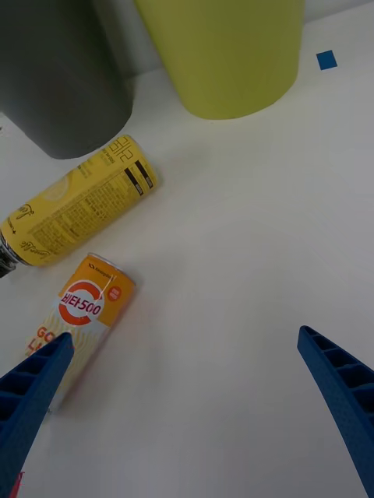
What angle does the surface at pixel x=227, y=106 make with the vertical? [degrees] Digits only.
4
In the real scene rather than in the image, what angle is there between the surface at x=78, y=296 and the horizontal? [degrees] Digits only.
14
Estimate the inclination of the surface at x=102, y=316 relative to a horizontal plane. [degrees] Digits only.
81
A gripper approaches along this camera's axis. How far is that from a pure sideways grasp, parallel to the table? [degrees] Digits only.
55
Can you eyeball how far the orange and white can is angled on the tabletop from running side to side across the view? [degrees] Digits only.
59
